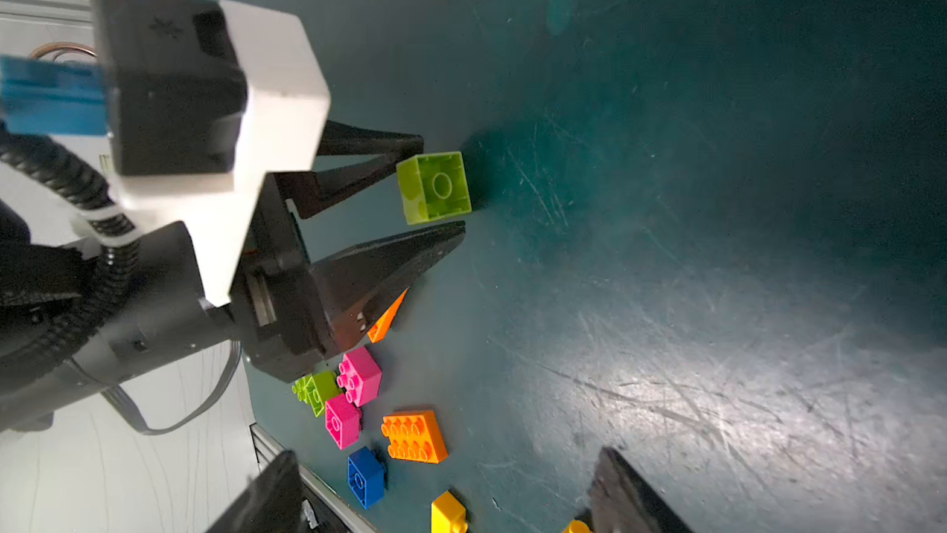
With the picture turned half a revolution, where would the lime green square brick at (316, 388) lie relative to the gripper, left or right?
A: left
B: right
B: right
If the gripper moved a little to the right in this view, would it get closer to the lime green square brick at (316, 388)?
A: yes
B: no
B: no
